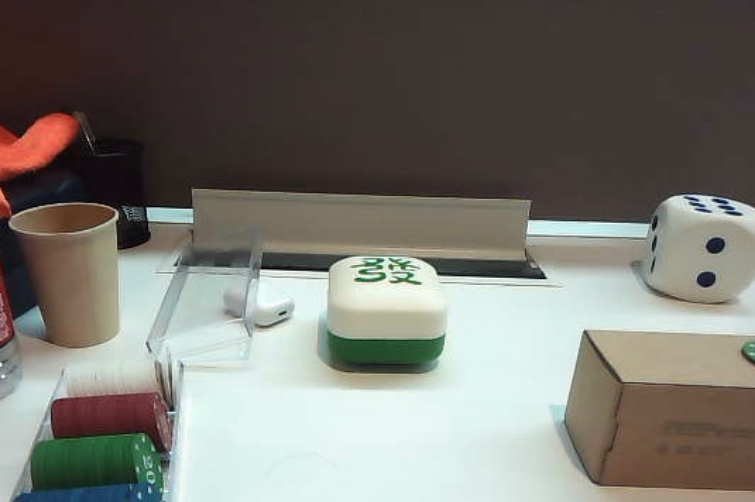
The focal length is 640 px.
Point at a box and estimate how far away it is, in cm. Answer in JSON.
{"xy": [669, 408], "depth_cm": 34.2}
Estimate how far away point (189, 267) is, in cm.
62.7
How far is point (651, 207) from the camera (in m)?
0.742
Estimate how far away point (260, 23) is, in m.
0.655
